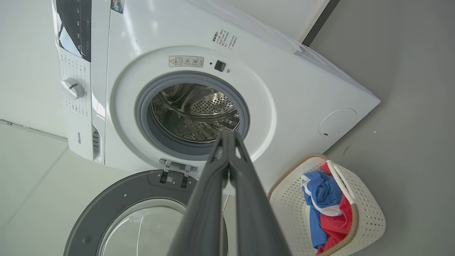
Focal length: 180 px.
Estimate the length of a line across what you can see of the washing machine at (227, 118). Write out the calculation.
Real size ≈ 92.3 cm
Opposite edges: (66, 127), (369, 111)
Size in pixels = √((369 - 66)² + (127 - 111)²) = 303 px
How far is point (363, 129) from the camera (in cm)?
53.6
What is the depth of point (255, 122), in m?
0.536
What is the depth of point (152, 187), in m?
0.581
